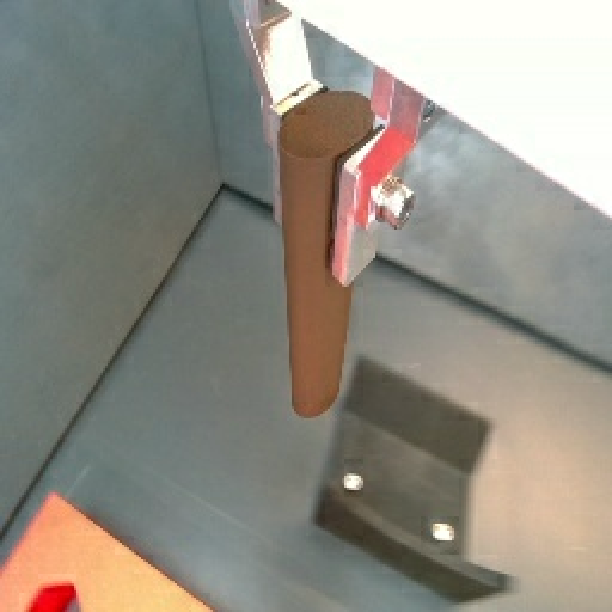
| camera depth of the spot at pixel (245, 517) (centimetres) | 29.7 |
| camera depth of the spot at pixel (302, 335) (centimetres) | 17.8 |
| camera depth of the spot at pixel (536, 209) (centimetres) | 36.6 |
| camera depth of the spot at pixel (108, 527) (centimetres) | 28.5 |
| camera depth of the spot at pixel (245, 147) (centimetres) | 44.3 |
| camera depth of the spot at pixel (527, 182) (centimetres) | 36.4 |
